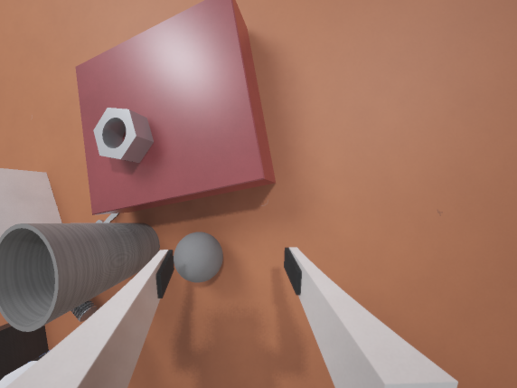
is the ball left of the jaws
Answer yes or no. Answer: yes
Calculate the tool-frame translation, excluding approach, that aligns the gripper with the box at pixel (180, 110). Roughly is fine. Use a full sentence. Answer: Lining up the fingers on the box at pixel (180, 110) means moving them 38 millimeters left and 95 millimeters up.
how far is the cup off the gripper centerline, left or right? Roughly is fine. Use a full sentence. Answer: The left/right displacement of the cup relative to the tool tip is 100 millimeters left.
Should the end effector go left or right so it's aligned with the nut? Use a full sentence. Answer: The lateral correction needed for the nut is to the left.
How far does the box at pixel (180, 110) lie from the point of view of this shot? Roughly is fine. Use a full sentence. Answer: From the lens, the box at pixel (180, 110) is about 186 millimeters away.
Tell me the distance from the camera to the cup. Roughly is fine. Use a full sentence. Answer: The distance from the camera to the cup is 152 millimeters.
